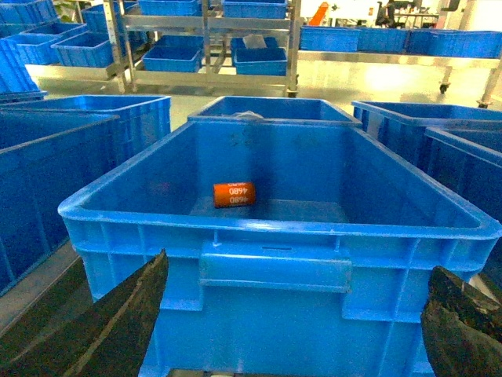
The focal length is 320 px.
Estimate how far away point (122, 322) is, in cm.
7.5
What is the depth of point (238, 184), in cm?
60.7
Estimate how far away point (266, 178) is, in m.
0.639
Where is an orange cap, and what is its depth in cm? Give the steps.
Position in the image: (233, 194)
Edge pixels: (213, 196), (255, 193)
Span in pixels = sqrt((255 - 213)^2 + (196 - 193)^2) = 42 px
Real span ≈ 8.3 cm
Distance from the camera = focal length * real span / span in pixels = 320 * 8.3 / 42 = 63.2 cm
